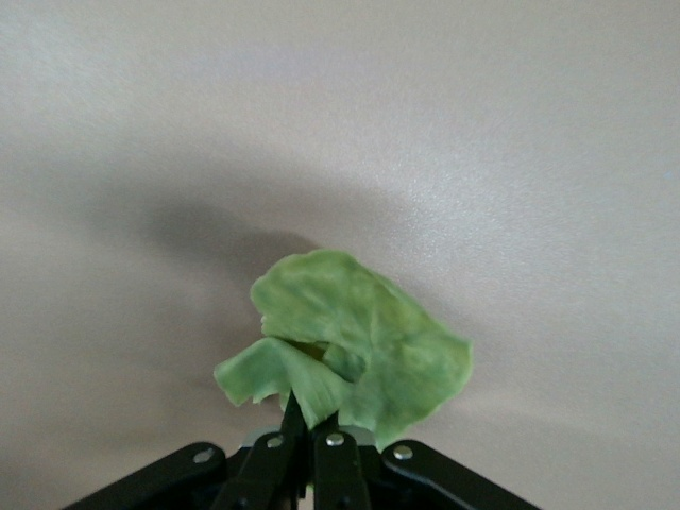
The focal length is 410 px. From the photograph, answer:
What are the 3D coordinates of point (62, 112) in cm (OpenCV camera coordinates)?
(-11.2, -5.8, 16.3)

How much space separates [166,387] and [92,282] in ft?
0.18

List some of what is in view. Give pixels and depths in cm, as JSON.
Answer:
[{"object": "crinkled green leaf", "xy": [351, 344], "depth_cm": 14.5}]

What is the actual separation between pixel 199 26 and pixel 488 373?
184 millimetres

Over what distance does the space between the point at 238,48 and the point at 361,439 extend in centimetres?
15.0

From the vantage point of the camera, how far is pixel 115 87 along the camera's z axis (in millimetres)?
162

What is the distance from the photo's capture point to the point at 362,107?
163 millimetres

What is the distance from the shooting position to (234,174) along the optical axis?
16.6 centimetres

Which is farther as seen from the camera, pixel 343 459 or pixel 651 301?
pixel 651 301

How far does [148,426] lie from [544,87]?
8.57 inches

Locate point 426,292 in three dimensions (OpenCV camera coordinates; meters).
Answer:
(0.035, 0.015, 0.171)

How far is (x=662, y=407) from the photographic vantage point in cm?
17.7

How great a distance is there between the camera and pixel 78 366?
175mm

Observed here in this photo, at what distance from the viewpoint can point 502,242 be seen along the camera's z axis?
0.17m

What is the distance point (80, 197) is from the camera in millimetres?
167

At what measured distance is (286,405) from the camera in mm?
155
